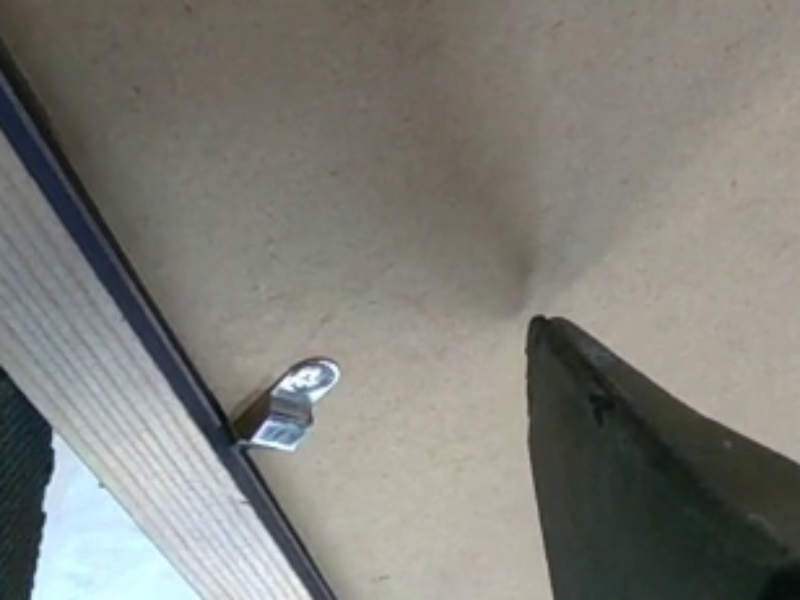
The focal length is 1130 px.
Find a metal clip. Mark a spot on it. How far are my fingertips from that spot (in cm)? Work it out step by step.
Where the fingertips would meet: at (294, 348), depth ~ 14.9 cm
Metal clip: at (279, 416), depth ~ 15.8 cm
Ahead = object depth - fingertip depth = 15.8 - 14.9 = 0.9 cm
Right of the fingertips ~ -0.2 cm
Down from the fingertips ~ 1.1 cm
Total distance = sqrt(ahead**2 + right**2 + down**2) = sqrt(0.9**2 + (-0.2)**2 + 1.1**2) = 1.4 cm
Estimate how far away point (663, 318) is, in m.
0.170
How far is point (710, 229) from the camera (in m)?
0.158
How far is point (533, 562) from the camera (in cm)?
21.6
